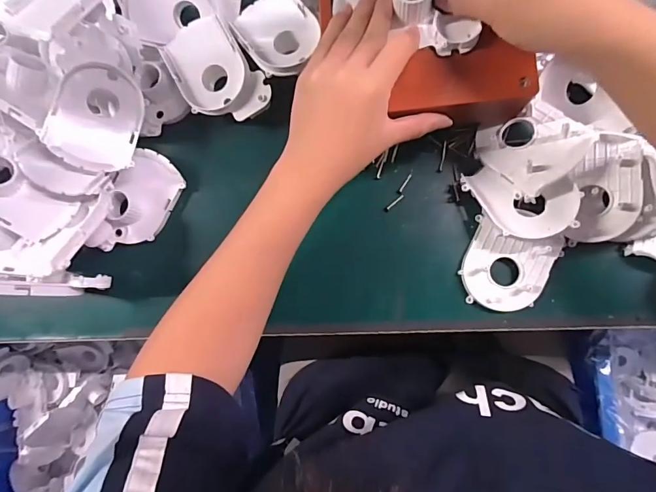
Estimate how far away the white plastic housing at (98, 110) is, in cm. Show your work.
Edges: (112, 66), (78, 166)
Physical size: about 9.2 cm
Size in the image = sqrt((112 - 78)^2 + (166 - 66)^2) = 106 px
Focal length: about 410 px
Distance = focal length * physical size / size in the image = 410 * 9.2 / 106 = 35.6 cm
